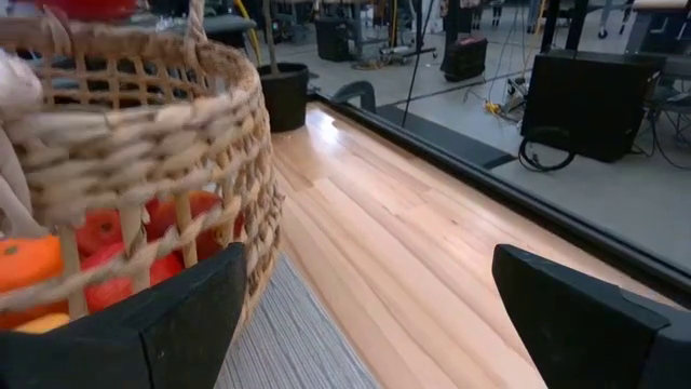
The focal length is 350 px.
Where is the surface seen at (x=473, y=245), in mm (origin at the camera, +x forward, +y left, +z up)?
(330, -122, -47)

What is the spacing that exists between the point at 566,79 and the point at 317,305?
2.569m

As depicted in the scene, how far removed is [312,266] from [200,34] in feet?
0.731

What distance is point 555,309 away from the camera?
0.081 metres

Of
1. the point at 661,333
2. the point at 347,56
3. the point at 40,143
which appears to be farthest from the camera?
the point at 347,56

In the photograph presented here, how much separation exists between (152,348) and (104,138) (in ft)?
0.269

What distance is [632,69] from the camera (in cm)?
199.4

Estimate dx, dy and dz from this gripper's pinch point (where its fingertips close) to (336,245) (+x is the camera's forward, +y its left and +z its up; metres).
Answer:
(0.235, 0.018, -0.030)

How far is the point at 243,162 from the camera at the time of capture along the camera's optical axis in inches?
6.59

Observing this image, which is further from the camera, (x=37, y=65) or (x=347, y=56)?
(x=347, y=56)

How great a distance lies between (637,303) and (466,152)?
263.9 centimetres

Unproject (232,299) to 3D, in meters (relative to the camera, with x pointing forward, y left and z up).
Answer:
(0.094, 0.030, -0.028)

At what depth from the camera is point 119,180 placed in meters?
0.120

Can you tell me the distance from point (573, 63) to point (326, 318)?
2557mm

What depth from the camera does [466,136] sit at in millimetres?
2803

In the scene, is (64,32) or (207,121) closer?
(207,121)

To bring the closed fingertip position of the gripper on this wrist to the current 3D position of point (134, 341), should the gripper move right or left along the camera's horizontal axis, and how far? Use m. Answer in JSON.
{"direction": "left", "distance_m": 0.045}

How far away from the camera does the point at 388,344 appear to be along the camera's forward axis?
246 millimetres

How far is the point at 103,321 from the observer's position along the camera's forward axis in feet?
0.199

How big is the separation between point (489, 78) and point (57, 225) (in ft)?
14.956

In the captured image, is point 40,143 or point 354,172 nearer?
point 40,143

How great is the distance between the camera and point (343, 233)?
35.9cm

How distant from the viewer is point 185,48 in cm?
29.7

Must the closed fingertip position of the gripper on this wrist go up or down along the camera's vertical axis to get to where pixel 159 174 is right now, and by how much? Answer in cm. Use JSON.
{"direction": "up", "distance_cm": 2.6}

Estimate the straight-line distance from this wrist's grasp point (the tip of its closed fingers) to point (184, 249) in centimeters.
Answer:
8.6

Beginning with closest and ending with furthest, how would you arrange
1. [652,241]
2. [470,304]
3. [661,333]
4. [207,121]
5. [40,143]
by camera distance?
[661,333], [40,143], [207,121], [470,304], [652,241]

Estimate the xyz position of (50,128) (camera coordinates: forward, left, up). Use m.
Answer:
(0.102, 0.086, 0.020)
